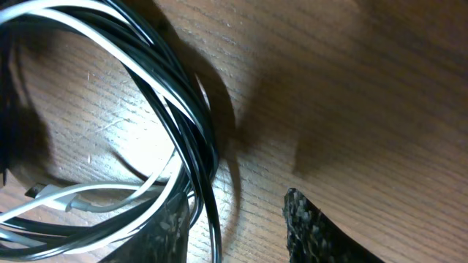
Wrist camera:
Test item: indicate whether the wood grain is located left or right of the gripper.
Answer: Right
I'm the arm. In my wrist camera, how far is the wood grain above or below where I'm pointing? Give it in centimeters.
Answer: Up by 5.1 cm
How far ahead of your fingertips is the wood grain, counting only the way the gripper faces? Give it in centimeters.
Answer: 2.4 cm
